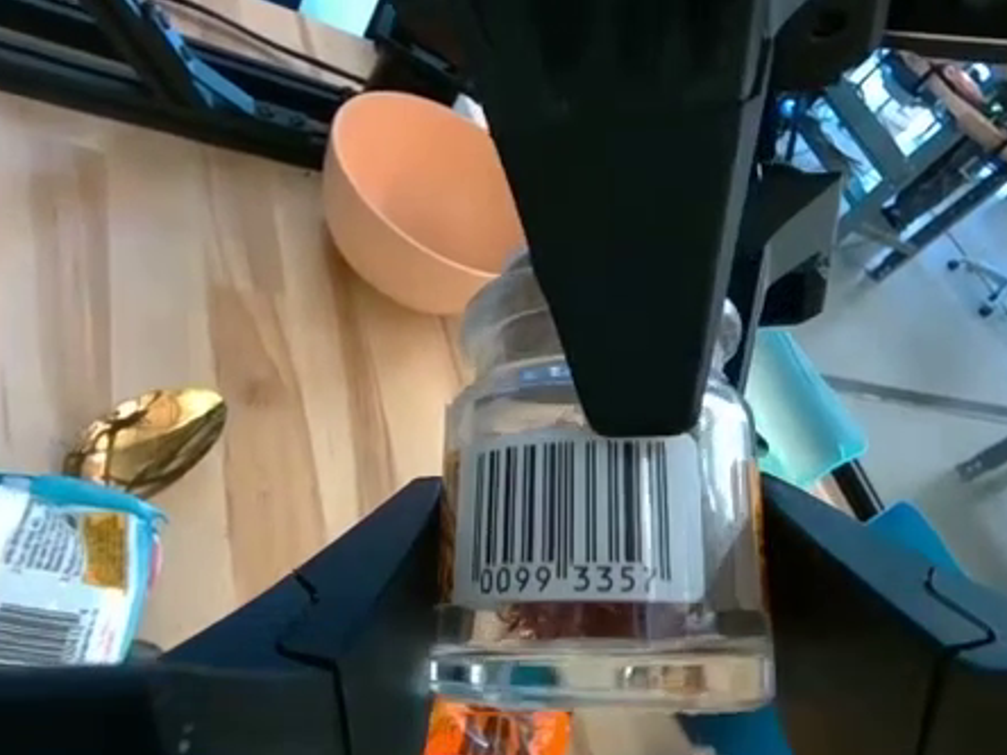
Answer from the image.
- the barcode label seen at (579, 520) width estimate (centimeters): 2
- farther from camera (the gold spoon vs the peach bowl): peach bowl
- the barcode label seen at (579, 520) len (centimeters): 3
